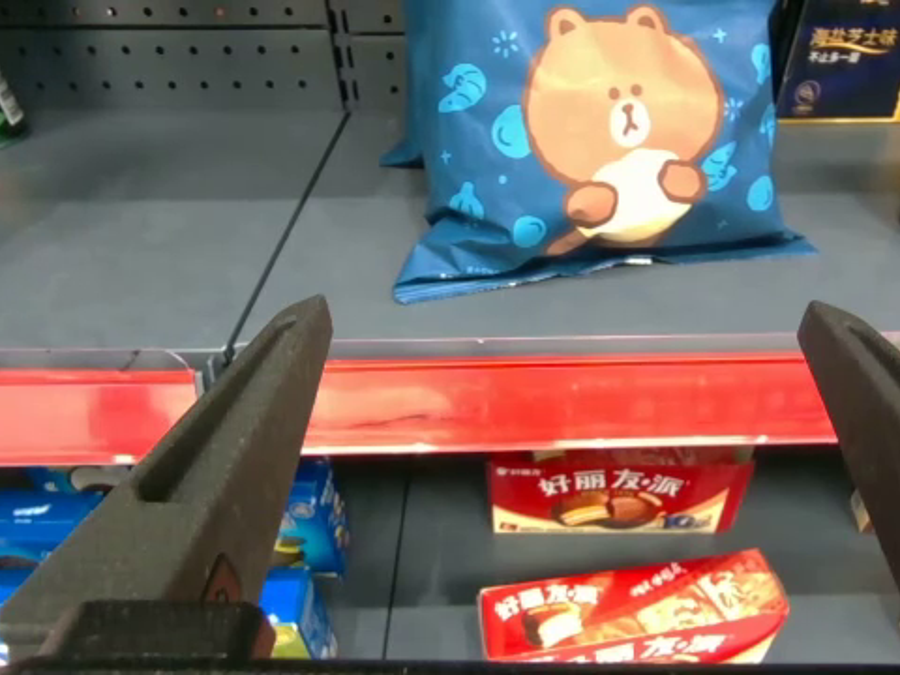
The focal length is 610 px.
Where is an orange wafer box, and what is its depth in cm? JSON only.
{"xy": [692, 610], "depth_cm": 48.0}
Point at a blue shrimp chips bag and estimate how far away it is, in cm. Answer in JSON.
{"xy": [593, 122], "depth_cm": 24.9}
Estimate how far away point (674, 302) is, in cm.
27.4
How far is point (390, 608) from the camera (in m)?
0.584
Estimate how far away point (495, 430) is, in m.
0.266
